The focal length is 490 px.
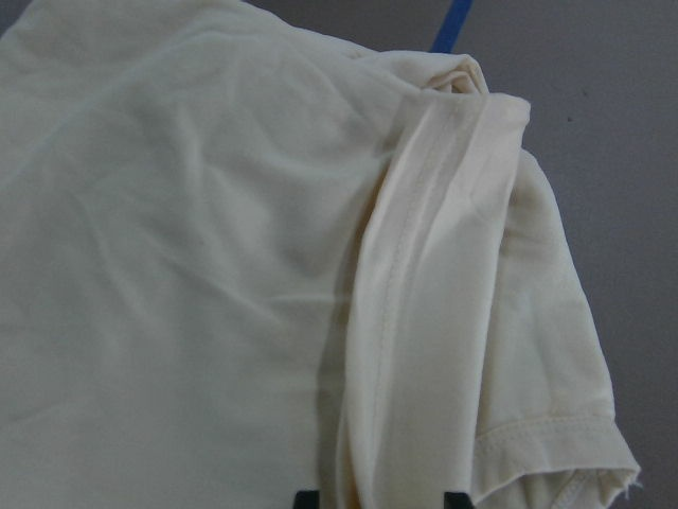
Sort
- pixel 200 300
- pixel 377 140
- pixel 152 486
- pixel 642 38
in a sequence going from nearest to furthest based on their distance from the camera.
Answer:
pixel 152 486
pixel 200 300
pixel 377 140
pixel 642 38

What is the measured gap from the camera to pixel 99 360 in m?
0.160

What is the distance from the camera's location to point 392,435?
16.6 cm

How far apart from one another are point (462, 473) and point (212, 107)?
0.162 meters

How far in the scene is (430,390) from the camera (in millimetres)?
173

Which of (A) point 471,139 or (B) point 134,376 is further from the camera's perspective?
(A) point 471,139

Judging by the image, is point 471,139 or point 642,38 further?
point 642,38

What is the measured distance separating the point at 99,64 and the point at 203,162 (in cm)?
7.5

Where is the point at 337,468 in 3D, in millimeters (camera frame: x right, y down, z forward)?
(-1, 71, 161)

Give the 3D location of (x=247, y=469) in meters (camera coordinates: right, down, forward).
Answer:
(-0.030, 0.069, 0.156)

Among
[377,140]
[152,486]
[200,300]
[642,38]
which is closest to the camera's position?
[152,486]

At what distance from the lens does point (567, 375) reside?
7.32 inches

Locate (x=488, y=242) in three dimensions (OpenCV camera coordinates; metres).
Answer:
(0.061, -0.004, 0.200)

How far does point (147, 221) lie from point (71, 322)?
0.142 feet

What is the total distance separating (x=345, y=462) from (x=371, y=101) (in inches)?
5.34

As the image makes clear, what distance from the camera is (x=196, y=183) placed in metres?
0.183

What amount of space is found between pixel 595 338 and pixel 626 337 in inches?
0.82

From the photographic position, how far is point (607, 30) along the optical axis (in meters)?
0.274

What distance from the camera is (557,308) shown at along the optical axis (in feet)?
0.648

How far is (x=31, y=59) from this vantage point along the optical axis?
211mm

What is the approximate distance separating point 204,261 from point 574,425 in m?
0.146

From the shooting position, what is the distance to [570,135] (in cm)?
24.2

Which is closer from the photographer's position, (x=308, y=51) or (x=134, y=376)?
(x=134, y=376)
